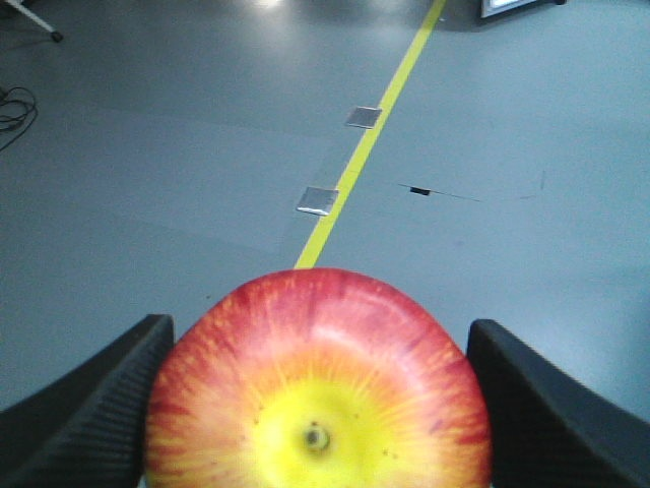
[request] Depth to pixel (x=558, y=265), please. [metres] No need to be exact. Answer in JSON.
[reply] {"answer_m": 1.4}
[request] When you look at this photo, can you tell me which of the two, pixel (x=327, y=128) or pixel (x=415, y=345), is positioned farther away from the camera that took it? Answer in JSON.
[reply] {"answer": "pixel (x=327, y=128)"}
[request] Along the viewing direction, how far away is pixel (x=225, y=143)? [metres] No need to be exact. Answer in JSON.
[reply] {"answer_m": 2.0}
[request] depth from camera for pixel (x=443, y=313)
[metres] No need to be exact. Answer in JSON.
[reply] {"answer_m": 1.3}
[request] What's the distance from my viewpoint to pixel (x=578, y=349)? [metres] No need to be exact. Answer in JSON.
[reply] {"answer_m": 1.2}
